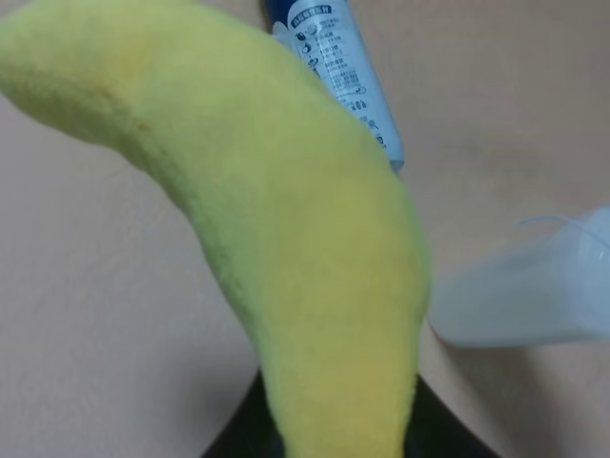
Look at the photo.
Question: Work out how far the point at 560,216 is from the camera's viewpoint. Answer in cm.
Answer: 36.7

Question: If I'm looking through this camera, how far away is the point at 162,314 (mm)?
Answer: 323

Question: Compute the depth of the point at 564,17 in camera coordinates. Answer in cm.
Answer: 40.2

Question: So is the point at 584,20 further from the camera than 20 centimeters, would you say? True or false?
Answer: True

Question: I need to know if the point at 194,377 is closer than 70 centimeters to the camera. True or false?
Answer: True

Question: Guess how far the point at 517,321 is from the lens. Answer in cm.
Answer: 25.6

